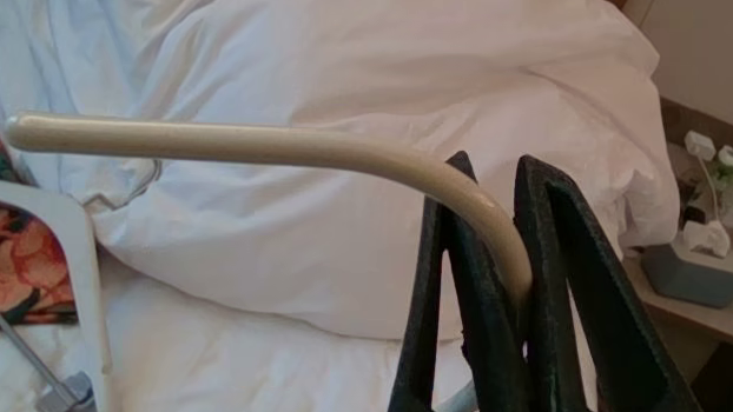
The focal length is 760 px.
Depth to the spot at pixel x=642, y=213, please. Report lengths in cm. Number only. 110.1
Based on this photo, what's the distance between the spot at pixel x=348, y=44 and the spot at pixel x=614, y=48 (cm)? Number only. 46.5
Quick one: depth of the spot at pixel x=710, y=18 (cm)? Number only. 152.2
how about the spot at pixel x=674, y=141, is it farther than 100cm from the camera
(Y/N) Y
From the viewpoint of this shot, is the spot at pixel x=510, y=87 under 40cm away? (Y/N) N
Can you tell how far the spot at pixel x=614, y=48 is from the camera (cm)? Number only. 112.7
Distance between the spot at pixel x=710, y=18 and the spot at pixel x=642, y=213 please
Report lengths in cm. Number only. 65.9
